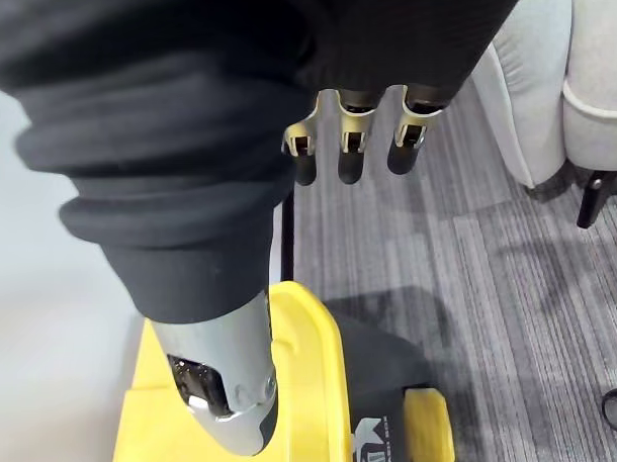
Query: I want the one farther from the camera, the point at column 594, row 257 or the point at column 431, row 56.
A: the point at column 594, row 257
B: the point at column 431, row 56
Result: A
Query: What depth would a depth sensor at the camera report for the point at column 124, row 132?
A: 0.02 m
B: 0.04 m
C: 0.01 m
D: 0.03 m
Result: B
Query: Camera distance of the point at column 280, row 97?
A: 0.03 m
B: 0.05 m
Result: B
Query: So is the point at column 614, row 400 further from the camera than 0.2 m, would you say?
A: No
B: Yes
Result: B
Query: Report the depth value at the point at column 177, row 369.
A: 0.04 m
B: 0.10 m
C: 0.06 m
Result: C
Query: How far is the point at column 124, row 132 to the point at column 177, row 369?
A: 0.07 m
B: 0.04 m
Result: B
Query: Please compute the straight-line distance between the point at column 581, row 341 and the point at column 431, row 56.
A: 0.62 m
B: 1.07 m
C: 0.36 m
D: 1.86 m
Result: A
Query: Tell me how far it is between the point at column 614, row 400 and the point at column 280, row 97.
A: 3.07 m
B: 6.70 m
C: 1.41 m
D: 0.64 m
Result: D
